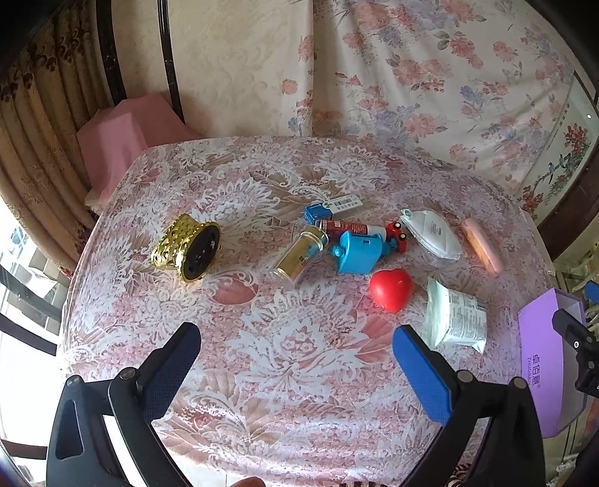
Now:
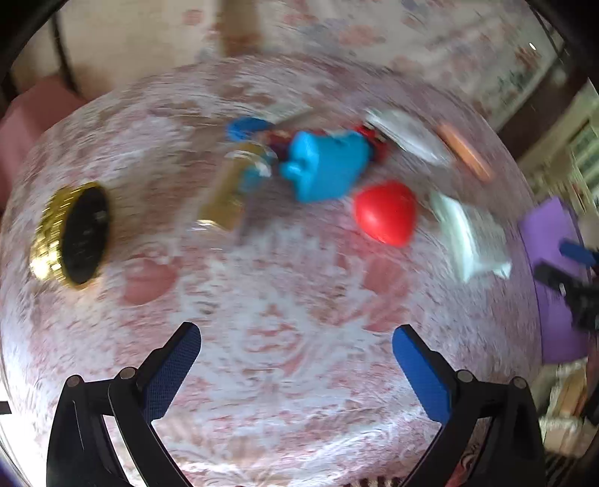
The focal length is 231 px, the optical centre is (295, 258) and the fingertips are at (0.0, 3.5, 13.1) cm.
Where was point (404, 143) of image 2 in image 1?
[422, 240]
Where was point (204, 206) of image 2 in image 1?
[280, 260]
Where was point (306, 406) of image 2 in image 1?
[305, 391]
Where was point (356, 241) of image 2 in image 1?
[366, 303]
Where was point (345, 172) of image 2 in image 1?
[367, 259]
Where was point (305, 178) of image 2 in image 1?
[342, 259]
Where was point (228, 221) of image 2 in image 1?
[292, 274]
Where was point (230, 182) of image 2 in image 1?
[298, 251]
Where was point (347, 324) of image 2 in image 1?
[345, 350]
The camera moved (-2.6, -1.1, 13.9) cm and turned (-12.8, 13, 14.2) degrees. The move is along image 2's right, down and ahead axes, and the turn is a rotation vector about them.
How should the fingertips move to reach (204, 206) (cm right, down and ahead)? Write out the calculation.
Same point in image 1: (280, 260)
Lens distortion: too large to triangulate
Depth ≈ 17.5 cm
Right of the camera ≈ -7.4 cm
Down from the camera ≈ -4.3 cm
From the fingertips = (right, down, depth) - fingertips = (-7.4, -4.3, 17.5) - (0.0, 3.5, 13.1) = (-7.4, -7.8, 4.4) cm
Between the fingers? no
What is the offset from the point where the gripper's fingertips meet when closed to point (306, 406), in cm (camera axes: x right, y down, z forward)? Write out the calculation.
Same point in image 1: (305, 391)
Lens distortion: large, but it has little effect on this depth
Without the rotation = (305, 391) rotated by (12.8, -13, -14.2) degrees = (278, 330)
Disparity in y = 330 - 406 = -76 px
Pixels from centre = 330 - 258 = 72 px
Depth = (focal length × move down - pixels from centre × move ahead) / disparity = (231 × (-1.1) - 72 × 13.9) / (-76) = (-254.1 - 1000.8) / (-76) = -1254.9 / (-76) = 16.5 cm
Right of the camera ≈ 0.9 cm
Down from the camera ≈ 12.4 cm
From the fingertips = (right, down, depth) - fingertips = (0.9, 12.4, 16.5) - (0.0, 3.5, 13.1) = (0.9, 8.9, 3.4) cm
Between the fingers? no
